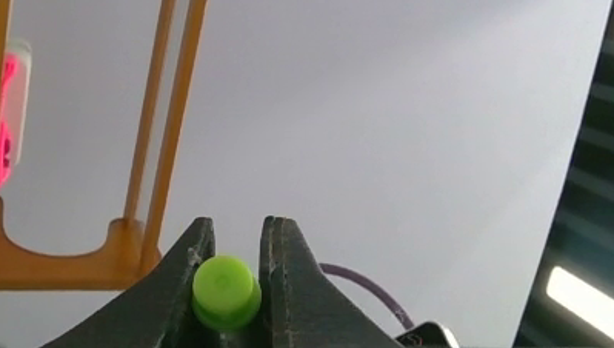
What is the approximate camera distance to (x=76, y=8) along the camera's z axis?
0.669 m

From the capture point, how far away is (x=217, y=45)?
74.1cm

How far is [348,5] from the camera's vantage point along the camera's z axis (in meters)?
0.790

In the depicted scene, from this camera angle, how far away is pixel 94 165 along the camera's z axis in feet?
2.388

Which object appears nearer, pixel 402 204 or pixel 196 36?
pixel 196 36

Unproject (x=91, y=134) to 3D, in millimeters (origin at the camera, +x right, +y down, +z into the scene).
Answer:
(-236, -43, 715)

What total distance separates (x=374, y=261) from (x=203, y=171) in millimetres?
280

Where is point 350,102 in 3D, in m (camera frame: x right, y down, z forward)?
(0.052, -0.090, 0.831)

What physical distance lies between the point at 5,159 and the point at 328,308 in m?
0.508

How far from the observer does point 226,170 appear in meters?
0.793

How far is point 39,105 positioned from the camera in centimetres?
68.3

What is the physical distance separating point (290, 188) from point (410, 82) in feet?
0.672

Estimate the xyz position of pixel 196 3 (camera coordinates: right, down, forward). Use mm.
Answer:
(-85, -130, 502)

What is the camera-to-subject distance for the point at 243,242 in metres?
0.833

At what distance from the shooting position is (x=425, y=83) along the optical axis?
2.844ft

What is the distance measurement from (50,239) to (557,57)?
2.329ft

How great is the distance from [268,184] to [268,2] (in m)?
0.219

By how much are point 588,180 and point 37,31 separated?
2.932 metres

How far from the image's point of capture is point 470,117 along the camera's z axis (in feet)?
2.986
